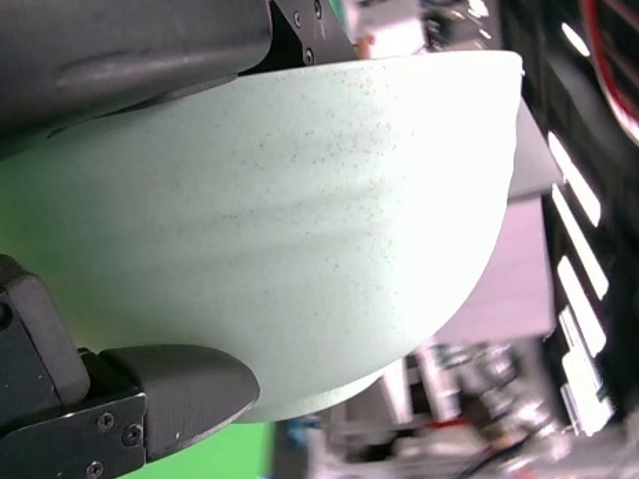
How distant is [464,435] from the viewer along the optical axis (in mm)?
2415

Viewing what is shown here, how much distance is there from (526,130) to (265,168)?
115.4cm

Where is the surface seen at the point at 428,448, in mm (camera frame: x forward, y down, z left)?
(2408, 893, -466)

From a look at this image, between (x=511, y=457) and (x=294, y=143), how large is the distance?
2395 mm

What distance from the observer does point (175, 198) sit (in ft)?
0.29

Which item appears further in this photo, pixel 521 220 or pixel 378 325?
pixel 521 220

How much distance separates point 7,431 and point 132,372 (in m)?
0.02

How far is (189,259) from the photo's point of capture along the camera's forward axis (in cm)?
9.2

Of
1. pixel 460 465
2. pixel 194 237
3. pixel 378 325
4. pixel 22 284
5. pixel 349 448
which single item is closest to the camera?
pixel 22 284

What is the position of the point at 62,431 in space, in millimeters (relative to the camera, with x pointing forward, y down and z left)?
(70, 25, 34)

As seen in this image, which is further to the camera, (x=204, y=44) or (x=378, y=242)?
(x=378, y=242)

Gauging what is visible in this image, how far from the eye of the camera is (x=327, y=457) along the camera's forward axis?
8.705 feet

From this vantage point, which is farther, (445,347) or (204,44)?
(445,347)

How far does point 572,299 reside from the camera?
4246mm

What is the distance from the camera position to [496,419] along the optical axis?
7.309ft

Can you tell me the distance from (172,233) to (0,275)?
2.9 centimetres

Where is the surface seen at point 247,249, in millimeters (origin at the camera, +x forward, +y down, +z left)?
(93, 2, 13)

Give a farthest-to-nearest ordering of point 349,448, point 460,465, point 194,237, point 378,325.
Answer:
point 349,448, point 460,465, point 378,325, point 194,237

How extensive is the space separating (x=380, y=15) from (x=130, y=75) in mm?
1965

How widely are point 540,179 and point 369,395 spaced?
7.799ft

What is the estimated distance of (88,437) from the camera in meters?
0.07

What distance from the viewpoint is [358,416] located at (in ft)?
10.37

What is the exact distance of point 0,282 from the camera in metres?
0.07
